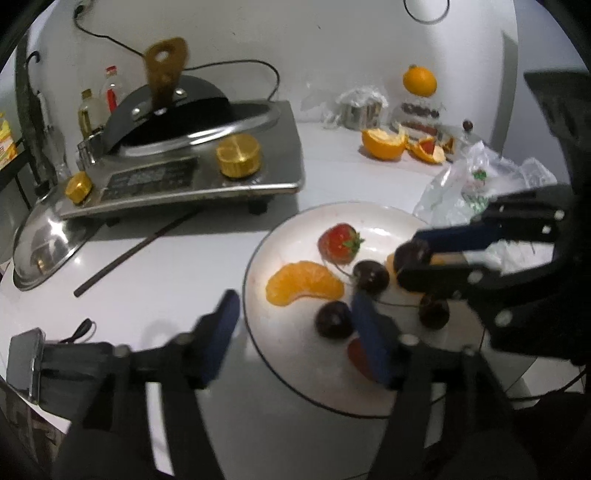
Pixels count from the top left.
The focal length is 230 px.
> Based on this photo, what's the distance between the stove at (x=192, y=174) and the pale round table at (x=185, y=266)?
Around 89 mm, point to point.
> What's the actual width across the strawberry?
I'd say 32 mm.
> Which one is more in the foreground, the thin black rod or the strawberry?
The strawberry, it seems.
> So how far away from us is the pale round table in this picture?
Roughly 200 mm.
